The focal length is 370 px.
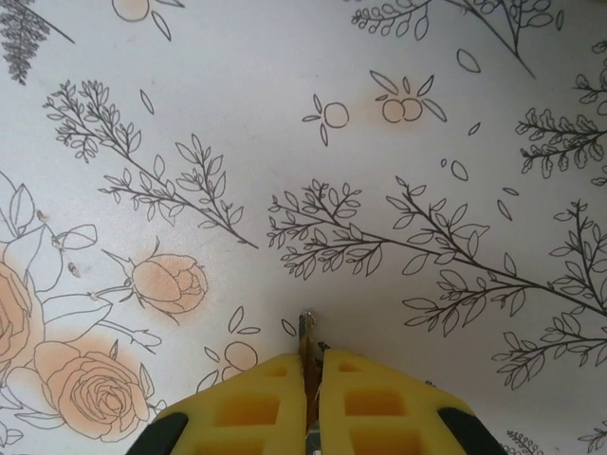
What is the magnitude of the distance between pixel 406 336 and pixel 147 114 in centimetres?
8.2

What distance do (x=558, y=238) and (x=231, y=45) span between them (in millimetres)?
87

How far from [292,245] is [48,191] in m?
0.062

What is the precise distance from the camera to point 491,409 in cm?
9.4

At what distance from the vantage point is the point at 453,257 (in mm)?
88

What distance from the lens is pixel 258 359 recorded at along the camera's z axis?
9.5 cm

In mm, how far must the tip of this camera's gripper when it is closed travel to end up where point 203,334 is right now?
29

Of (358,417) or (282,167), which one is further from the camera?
(282,167)

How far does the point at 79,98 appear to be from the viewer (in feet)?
0.282

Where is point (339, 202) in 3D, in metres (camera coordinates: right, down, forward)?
(0.008, -0.006, 0.087)

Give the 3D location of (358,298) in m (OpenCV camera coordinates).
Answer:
(0.013, 0.017, 0.091)

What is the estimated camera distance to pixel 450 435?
0.056 meters

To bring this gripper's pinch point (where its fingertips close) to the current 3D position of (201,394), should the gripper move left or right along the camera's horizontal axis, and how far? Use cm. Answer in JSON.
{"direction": "left", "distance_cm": 2.1}

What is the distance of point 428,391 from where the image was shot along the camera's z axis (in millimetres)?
68

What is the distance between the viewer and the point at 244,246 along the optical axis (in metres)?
0.090

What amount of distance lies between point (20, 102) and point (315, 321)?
0.088m

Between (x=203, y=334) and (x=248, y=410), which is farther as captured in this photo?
(x=203, y=334)

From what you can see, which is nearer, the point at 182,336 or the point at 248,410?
the point at 248,410

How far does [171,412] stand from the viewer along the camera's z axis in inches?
2.51

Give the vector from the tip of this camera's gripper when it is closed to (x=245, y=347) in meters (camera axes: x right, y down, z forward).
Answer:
(-0.017, -0.005, 0.001)

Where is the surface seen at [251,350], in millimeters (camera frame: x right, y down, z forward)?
(-14, 32, 95)

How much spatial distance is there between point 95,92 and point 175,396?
7.9cm

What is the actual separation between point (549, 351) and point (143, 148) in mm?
110

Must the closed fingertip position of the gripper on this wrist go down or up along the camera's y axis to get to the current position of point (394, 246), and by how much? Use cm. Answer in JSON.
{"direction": "up", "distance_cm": 3.1}

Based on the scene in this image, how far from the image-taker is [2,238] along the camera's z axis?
0.093m
